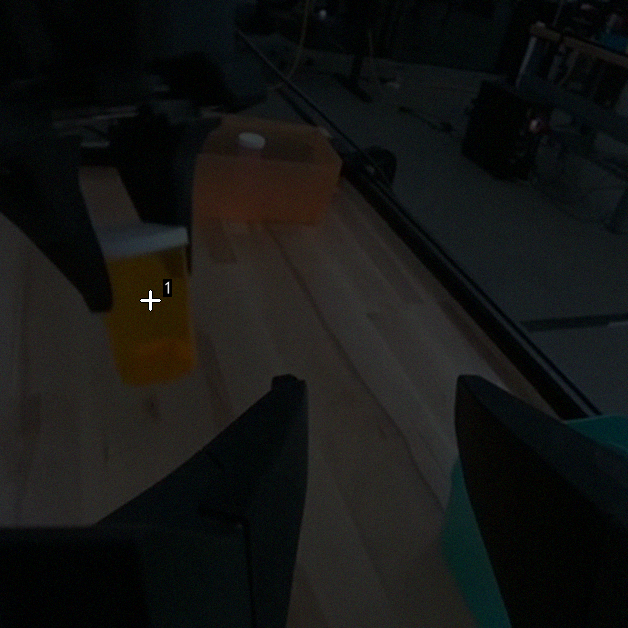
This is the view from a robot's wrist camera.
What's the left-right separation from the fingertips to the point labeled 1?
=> 9.6cm to the left.
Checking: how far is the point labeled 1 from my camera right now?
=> Approx. 25.6cm.
